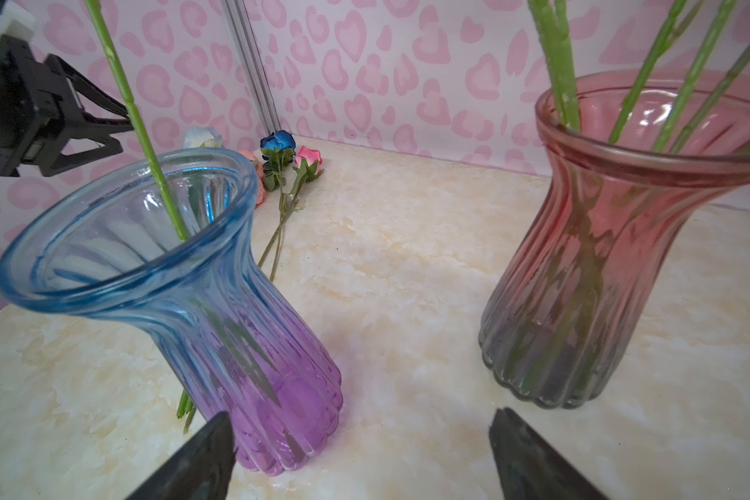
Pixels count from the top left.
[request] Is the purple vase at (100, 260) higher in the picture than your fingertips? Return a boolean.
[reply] True
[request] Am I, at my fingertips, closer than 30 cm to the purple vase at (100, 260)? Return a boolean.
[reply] True
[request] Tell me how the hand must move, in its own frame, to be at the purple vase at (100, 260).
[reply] 12.7 cm to the left, 2.5 cm up, 6.2 cm forward
